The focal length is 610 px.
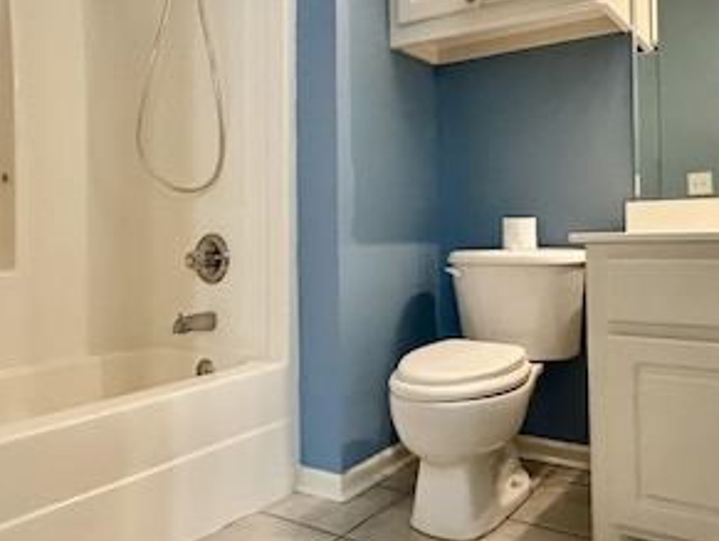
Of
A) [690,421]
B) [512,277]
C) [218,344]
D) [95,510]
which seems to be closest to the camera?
[690,421]

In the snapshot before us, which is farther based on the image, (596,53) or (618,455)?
(596,53)

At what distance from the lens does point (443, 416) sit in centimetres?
147

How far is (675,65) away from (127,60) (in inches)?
74.1

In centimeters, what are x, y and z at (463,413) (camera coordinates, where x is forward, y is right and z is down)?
(147, 26, 33)

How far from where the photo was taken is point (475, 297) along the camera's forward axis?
1834mm

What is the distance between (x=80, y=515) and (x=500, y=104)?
168 centimetres

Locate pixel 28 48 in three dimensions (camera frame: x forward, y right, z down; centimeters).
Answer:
(203, -104, -73)

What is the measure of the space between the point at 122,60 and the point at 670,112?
6.22 feet

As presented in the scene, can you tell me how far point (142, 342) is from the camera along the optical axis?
2302mm

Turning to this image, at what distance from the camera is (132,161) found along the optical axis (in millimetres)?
2279

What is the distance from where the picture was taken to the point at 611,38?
5.99 feet

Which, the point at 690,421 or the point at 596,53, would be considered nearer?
the point at 690,421

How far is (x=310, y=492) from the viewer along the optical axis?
192 cm

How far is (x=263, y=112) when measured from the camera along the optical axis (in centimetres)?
191

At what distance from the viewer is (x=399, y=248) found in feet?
6.75

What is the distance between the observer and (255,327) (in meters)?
1.97

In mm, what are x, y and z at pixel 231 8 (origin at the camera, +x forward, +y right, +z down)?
(1969, -403, -863)

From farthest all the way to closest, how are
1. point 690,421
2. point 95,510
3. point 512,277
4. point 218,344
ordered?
point 218,344
point 512,277
point 95,510
point 690,421

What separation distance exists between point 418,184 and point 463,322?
549 mm

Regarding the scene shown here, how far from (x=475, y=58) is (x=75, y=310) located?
5.36 ft

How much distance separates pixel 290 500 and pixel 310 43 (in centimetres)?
137

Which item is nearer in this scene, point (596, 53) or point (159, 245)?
point (596, 53)
